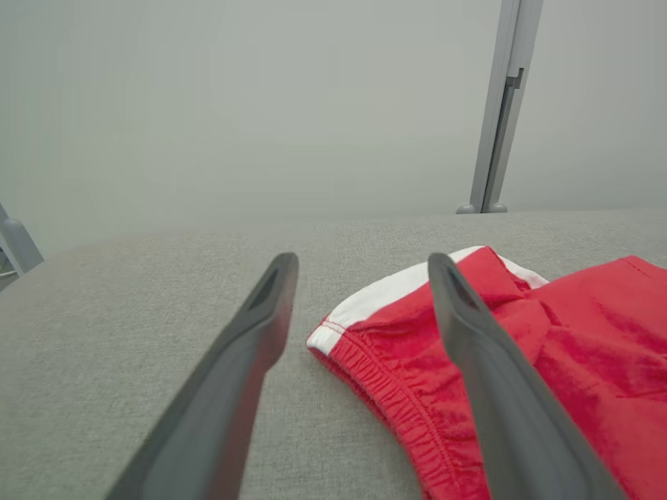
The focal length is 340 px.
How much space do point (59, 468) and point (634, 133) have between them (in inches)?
36.31

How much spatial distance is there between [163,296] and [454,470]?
268mm

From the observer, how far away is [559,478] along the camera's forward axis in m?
0.048

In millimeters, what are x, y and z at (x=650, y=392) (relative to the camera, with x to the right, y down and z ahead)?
(176, 80, 168)

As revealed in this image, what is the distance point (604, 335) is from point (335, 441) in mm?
180

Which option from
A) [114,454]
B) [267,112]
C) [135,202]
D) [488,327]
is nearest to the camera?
[488,327]

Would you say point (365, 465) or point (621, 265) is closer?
point (365, 465)

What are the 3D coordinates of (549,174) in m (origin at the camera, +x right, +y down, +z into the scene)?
(0.453, -0.159, 0.663)

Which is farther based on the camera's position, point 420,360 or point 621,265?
point 621,265

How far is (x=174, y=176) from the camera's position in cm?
71.3

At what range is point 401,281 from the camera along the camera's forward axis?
224mm

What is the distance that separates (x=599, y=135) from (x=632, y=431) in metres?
0.679

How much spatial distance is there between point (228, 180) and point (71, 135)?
296 millimetres

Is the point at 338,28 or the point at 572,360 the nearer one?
the point at 572,360

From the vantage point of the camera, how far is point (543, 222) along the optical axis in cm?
37.6

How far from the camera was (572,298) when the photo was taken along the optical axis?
0.746ft

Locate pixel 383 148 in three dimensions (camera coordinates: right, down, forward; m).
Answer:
(0.097, -0.199, 0.651)

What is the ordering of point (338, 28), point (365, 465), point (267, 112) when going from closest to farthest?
point (365, 465) → point (338, 28) → point (267, 112)

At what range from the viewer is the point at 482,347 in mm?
70

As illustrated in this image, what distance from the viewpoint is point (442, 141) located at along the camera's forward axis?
2.089 feet

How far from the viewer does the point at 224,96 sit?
2.036ft

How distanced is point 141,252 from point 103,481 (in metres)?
0.267

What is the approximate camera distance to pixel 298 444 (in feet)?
0.621
